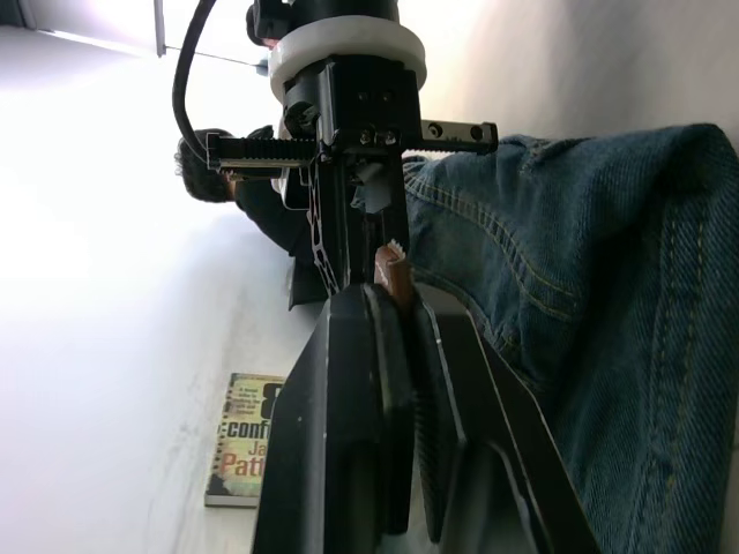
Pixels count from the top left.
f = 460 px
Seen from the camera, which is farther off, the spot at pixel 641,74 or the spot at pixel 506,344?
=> The spot at pixel 506,344
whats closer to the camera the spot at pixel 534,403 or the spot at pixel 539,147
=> The spot at pixel 534,403
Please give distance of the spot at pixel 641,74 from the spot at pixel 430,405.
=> 14 cm
